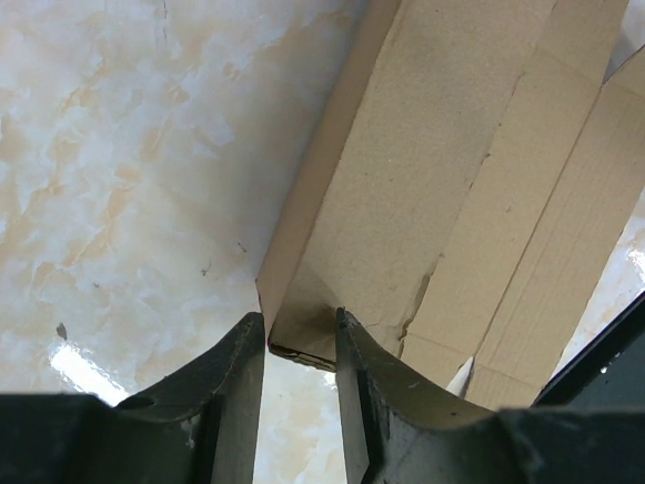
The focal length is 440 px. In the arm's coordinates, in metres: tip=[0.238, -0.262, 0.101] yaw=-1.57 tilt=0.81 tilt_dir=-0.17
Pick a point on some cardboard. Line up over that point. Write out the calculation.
Cardboard: at (446, 215)
Where the gripper would land: (298, 322)
Offset right in the image ≈ 0.052 m
Offset up in the image ≈ 0.037 m
Image right, in the arm's axes = (cos(yaw), sin(yaw)) = (cos(-1.57), sin(-1.57)) = (0.001, -1.000)
Image up, in the arm's axes = (-sin(yaw), cos(yaw)) = (1.000, 0.001)
Move = offset right × image right + offset up × image up = 0.052 × (0.001, -1.000) + 0.037 × (1.000, 0.001) = (0.037, -0.052) m
Goal = tip + move = (0.238, -0.262) + (0.037, -0.052) = (0.275, -0.314) m
Length of the move = √(0.037² + (-0.052)²) = 0.064 m
Lined up before moving (within 0.02 m)? 0.064 ≥ 0.02, so no
